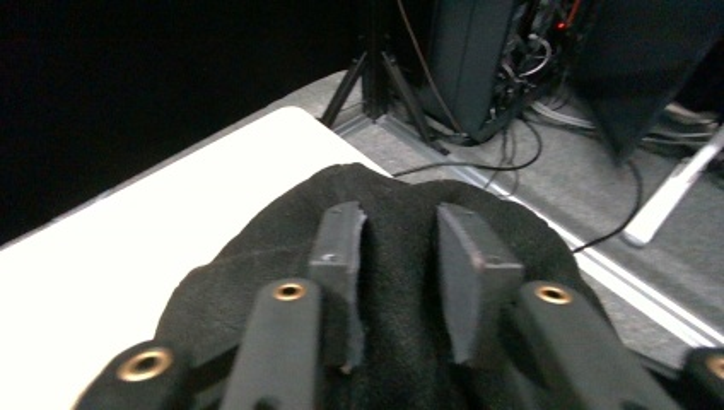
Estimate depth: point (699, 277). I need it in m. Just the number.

1.095

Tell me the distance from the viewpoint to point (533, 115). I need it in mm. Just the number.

1597

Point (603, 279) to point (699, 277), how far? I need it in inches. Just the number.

11.1

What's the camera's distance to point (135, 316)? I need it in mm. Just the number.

372

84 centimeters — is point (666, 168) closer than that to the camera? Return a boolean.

False

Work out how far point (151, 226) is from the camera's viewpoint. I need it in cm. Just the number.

44.3

